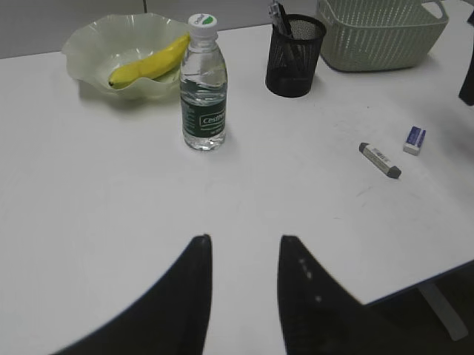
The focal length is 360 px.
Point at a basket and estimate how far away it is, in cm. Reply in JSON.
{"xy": [374, 35], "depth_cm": 58.3}
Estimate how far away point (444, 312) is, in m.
1.062
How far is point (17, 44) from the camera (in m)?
0.609
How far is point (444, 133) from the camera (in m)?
0.552
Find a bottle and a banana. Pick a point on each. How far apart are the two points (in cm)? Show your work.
Bottle: pixel (203, 64), depth ≈ 40.9 cm
Banana: pixel (152, 66), depth ≈ 56.6 cm
Offset in the image plane ≈ 10.1 cm
Depth offset = 56.6 - 40.9 = 15.7 cm
Total distance = √(offset in the image plane² + depth offset²) = √(10.1² + 15.7²) = 18.7 cm
